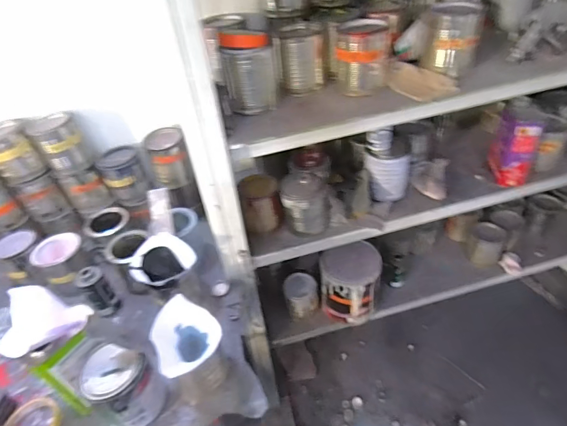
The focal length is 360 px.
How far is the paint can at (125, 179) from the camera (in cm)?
92.9
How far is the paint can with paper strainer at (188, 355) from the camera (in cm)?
64.8
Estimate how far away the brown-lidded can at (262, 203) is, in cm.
85.4
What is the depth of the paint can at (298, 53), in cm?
69.8
